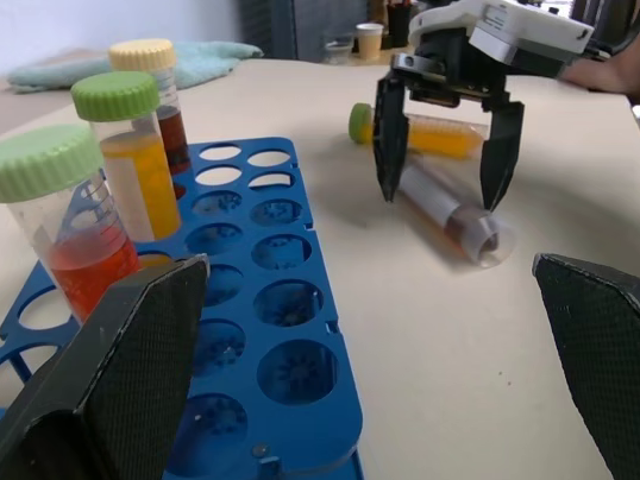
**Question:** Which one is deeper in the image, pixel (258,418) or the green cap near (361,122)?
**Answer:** Between the green cap near (361,122) and pixel (258,418), the greater distance from the camera belongs to the green cap near (361,122).

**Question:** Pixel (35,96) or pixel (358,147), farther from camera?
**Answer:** Of pixel (35,96) and pixel (358,147), the one farther from the camera is pixel (35,96).

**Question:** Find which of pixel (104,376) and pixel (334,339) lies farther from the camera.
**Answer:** Of the two, pixel (104,376) and pixel (334,339), the farther is pixel (334,339).

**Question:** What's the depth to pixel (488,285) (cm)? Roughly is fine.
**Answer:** Along the camera's viewing axis, pixel (488,285) is 25 cm out.

